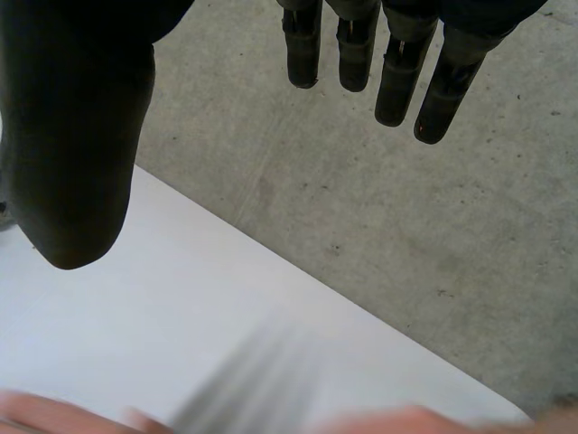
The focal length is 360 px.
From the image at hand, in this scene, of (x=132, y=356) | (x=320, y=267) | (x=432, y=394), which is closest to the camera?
(x=132, y=356)

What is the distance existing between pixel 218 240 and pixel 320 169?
0.24 meters

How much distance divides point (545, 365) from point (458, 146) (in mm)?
399

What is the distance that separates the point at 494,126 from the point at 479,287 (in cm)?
27.4

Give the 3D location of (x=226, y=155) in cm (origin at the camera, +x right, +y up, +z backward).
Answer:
(-12.4, 12.2, -74.0)

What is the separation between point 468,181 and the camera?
1.956 feet

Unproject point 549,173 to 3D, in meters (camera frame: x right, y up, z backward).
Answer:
(0.417, 0.065, -0.557)

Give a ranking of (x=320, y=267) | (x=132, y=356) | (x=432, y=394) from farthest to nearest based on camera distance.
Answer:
(x=320, y=267) → (x=432, y=394) → (x=132, y=356)

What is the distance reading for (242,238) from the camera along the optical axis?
0.72 metres

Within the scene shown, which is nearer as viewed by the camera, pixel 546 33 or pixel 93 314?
pixel 93 314

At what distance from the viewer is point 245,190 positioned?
737 millimetres

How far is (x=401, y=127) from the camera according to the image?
0.62 metres

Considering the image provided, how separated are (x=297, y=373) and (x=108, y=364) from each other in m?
0.22

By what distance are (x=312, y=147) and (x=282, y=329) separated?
33.8 cm

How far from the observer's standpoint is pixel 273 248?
2.400 ft

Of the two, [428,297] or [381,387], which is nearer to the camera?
[381,387]

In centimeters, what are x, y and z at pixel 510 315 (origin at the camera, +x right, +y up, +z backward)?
(38.4, -17.3, -60.2)

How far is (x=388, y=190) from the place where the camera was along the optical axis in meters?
0.64

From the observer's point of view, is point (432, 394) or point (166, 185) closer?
point (432, 394)

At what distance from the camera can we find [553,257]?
1.873ft

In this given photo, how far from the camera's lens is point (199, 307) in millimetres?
496

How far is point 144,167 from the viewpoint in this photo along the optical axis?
2.667 feet

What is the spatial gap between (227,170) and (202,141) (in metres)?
0.08
